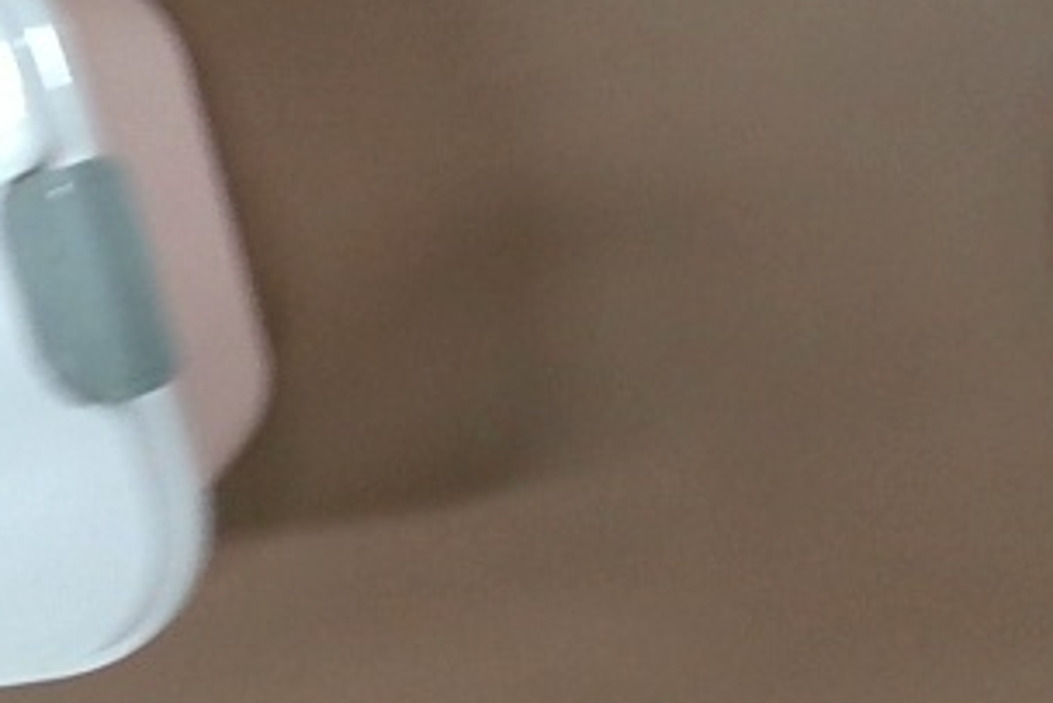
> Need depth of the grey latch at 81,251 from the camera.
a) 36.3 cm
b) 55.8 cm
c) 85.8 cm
a
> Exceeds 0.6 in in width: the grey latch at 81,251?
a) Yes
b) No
a
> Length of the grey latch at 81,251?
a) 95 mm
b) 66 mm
b
